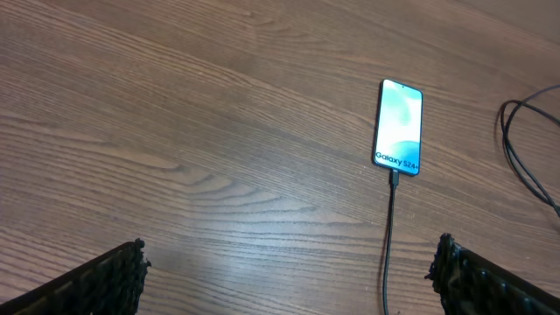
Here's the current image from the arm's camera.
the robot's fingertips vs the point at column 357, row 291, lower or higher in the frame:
higher
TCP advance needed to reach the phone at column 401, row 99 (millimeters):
391
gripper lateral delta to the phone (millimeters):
right by 197
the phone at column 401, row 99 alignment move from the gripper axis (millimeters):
right by 197; down by 46
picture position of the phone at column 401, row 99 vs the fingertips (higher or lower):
higher
